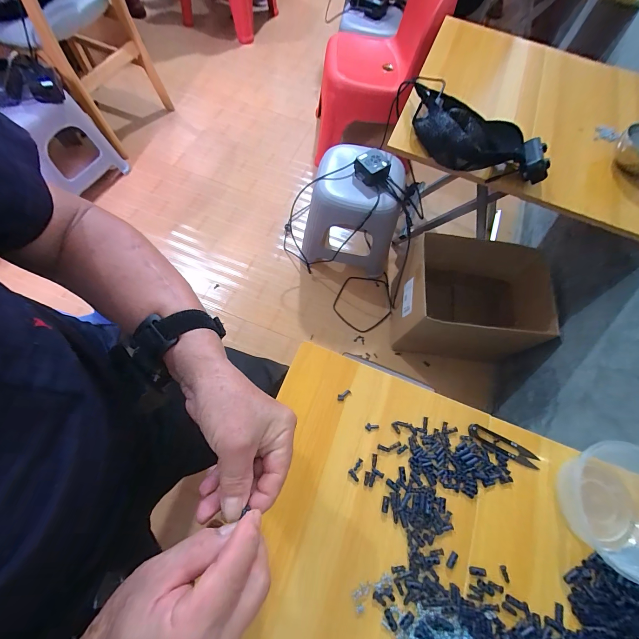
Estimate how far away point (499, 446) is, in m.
0.405
